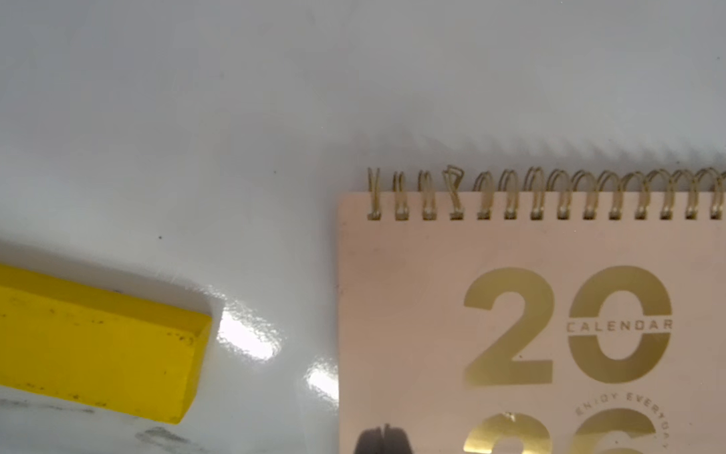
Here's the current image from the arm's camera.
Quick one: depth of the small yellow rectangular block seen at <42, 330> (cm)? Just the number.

13.9

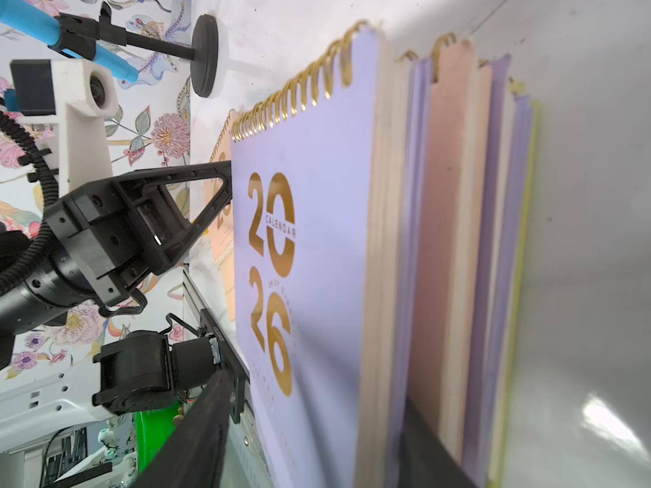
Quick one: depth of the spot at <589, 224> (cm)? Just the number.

10.3

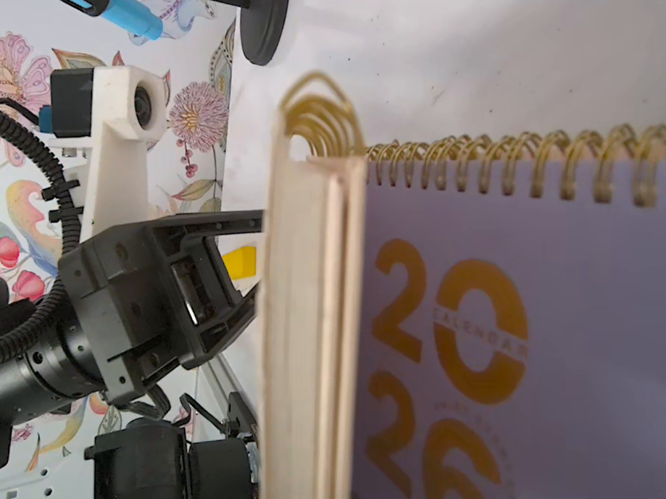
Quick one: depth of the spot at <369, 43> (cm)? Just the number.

32.1

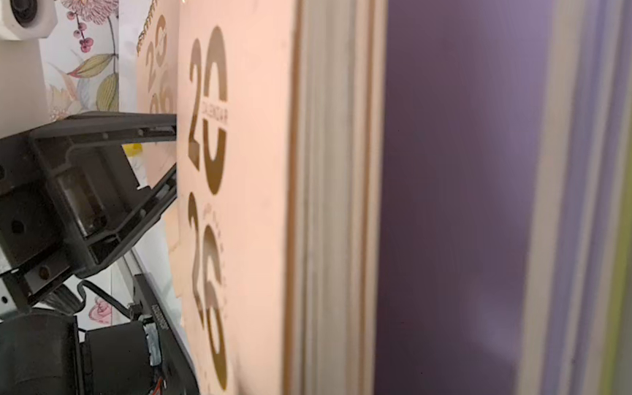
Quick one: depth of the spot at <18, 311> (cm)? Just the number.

19.2

